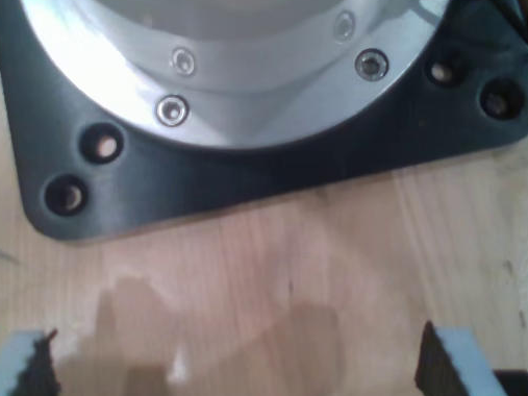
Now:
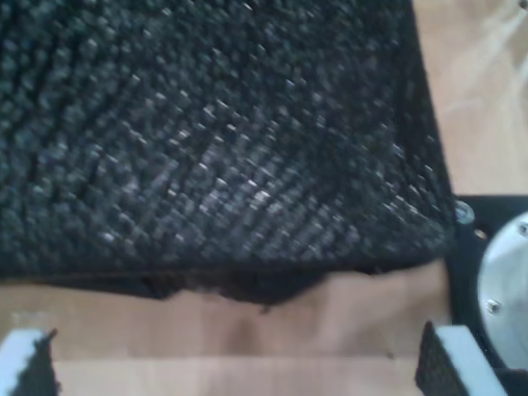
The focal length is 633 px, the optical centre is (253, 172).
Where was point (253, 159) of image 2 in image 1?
out of view
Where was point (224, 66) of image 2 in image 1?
out of view
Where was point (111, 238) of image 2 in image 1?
out of view
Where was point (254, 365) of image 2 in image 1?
out of view
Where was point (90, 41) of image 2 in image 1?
out of view
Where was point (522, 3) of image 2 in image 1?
out of view
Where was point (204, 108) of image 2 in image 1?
out of view
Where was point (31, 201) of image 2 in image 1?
out of view
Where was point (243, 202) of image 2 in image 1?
out of view
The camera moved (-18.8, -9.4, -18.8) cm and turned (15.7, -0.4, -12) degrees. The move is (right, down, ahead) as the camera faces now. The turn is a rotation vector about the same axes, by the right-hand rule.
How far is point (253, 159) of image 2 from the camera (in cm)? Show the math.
Match in image 1: out of view, so can't triangulate
Depth ≈ 31.5 cm
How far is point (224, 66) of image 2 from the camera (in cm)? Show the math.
Match in image 1: out of view, so can't triangulate
Depth ≈ 34.0 cm
